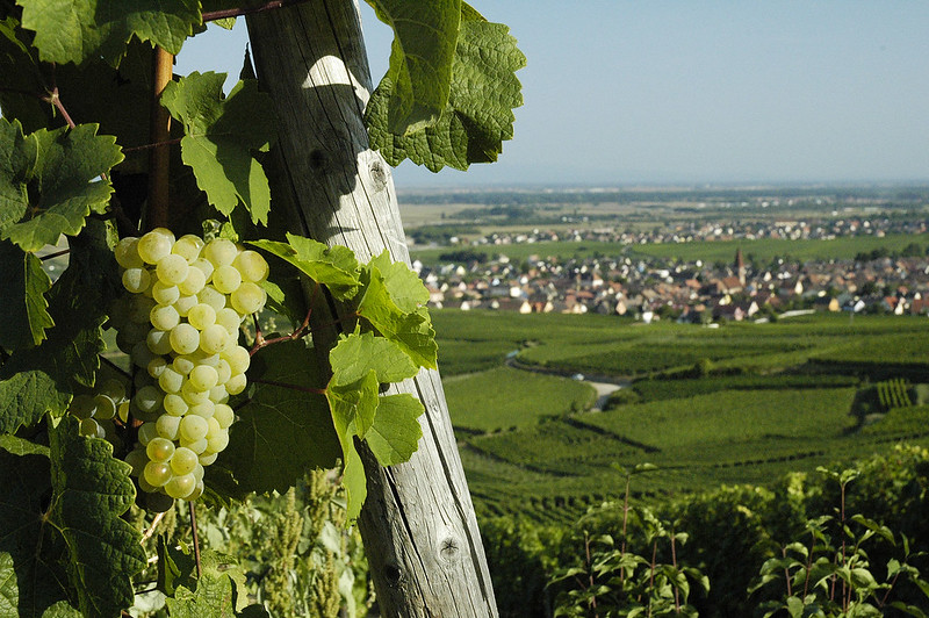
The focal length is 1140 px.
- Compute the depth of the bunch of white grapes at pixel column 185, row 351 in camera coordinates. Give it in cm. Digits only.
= 59.6
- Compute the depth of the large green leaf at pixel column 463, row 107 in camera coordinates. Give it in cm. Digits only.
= 67.1
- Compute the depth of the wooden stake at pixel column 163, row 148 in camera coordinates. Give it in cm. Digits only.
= 64.5
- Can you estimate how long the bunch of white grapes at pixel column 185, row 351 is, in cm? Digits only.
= 13.9
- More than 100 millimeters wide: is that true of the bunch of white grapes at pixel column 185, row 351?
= No
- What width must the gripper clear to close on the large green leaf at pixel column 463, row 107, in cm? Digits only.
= 10.0
